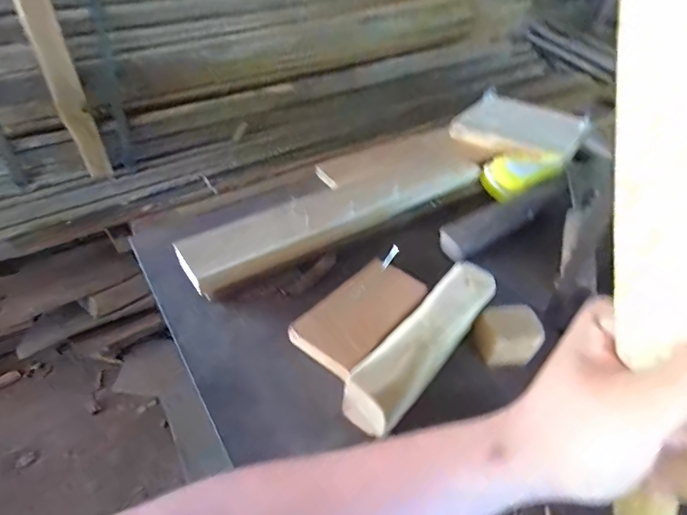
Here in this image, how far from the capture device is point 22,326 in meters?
1.198

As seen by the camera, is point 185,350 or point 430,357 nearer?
point 430,357

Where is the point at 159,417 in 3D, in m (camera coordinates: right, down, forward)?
(-0.485, 0.422, 1.146)

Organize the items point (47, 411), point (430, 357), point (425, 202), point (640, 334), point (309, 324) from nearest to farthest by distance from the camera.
point (640, 334) < point (430, 357) < point (309, 324) < point (425, 202) < point (47, 411)

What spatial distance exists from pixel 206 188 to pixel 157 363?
21.60 inches

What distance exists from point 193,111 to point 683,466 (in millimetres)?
1432

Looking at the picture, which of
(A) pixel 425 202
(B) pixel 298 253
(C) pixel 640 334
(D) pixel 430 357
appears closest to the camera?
(C) pixel 640 334

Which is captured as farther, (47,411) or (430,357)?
(47,411)

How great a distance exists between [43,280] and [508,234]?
1.312m

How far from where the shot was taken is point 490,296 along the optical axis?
40.5 cm

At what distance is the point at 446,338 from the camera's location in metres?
0.360

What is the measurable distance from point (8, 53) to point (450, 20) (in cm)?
135.7

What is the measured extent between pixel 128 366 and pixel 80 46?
886 mm

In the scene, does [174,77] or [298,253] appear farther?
[174,77]

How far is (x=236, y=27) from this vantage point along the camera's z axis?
142.5cm

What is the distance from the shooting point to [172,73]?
1342mm

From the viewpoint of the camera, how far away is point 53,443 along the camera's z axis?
3.649ft

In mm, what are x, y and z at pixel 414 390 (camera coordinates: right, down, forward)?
(55, 103, 336)

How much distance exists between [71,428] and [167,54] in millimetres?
1098

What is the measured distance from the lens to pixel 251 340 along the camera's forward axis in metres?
0.413

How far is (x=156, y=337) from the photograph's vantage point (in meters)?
1.233

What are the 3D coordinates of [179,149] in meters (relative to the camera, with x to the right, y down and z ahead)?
(-0.512, -0.338, 1.357)

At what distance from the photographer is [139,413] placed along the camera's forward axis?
1.145m
